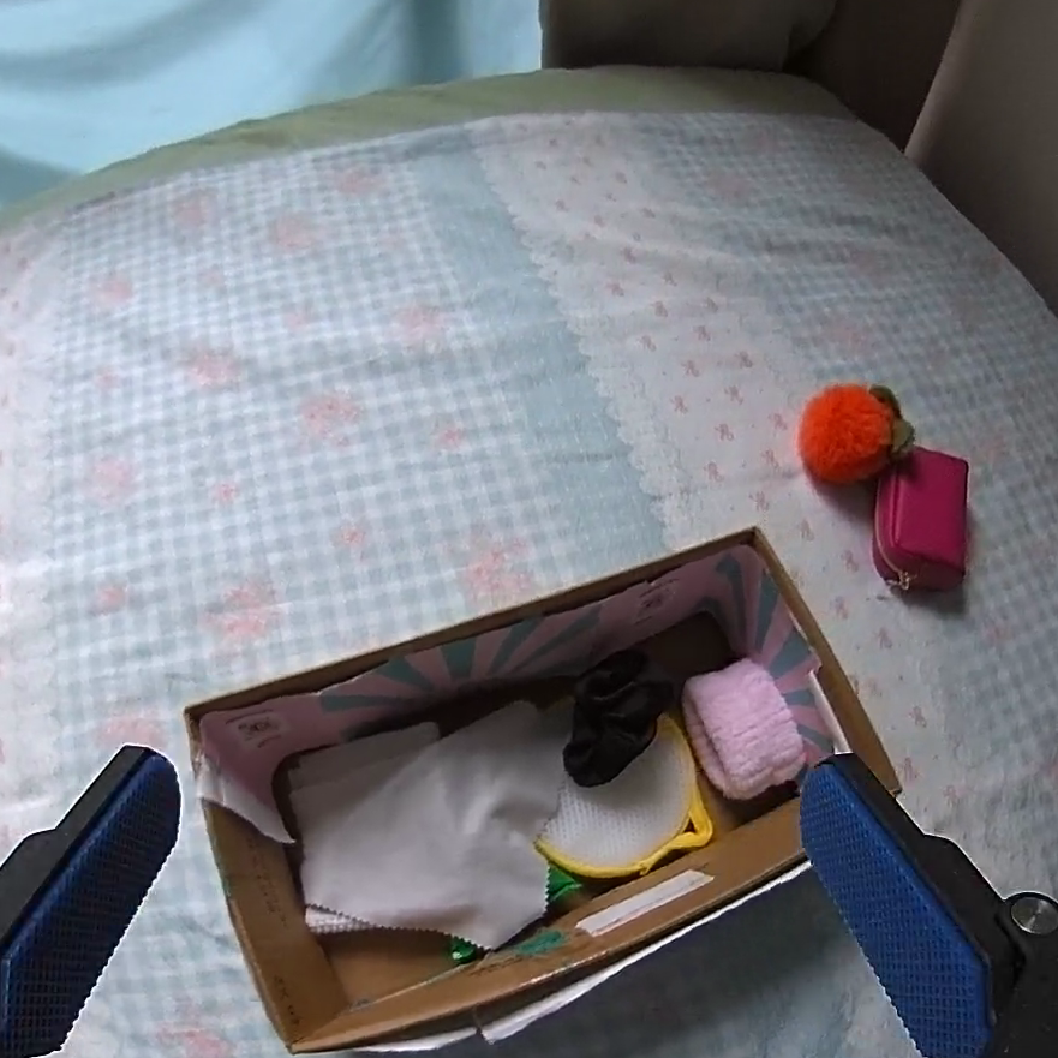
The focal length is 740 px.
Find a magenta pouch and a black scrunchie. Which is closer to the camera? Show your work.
Magenta pouch: at (925, 520), depth: about 46.0 cm
Black scrunchie: at (613, 729), depth: about 38.0 cm
Compare the depths: 38.0 < 46.0
Answer: black scrunchie
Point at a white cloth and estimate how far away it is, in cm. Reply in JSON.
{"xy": [434, 842], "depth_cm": 36.2}
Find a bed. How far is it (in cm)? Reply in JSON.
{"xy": [251, 410], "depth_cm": 53.1}
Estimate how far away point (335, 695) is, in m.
0.357
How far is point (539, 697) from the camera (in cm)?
43.3
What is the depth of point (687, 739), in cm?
42.7
